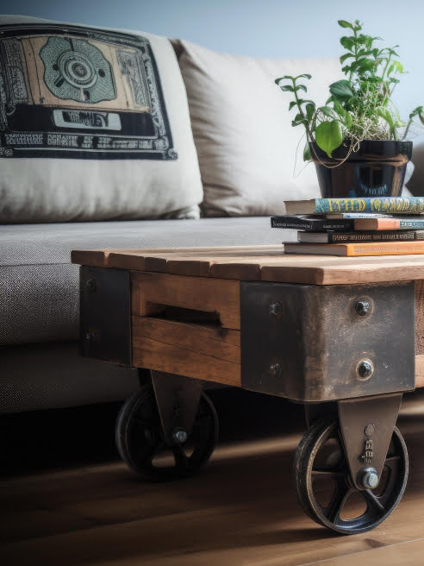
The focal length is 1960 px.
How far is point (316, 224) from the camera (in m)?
2.85
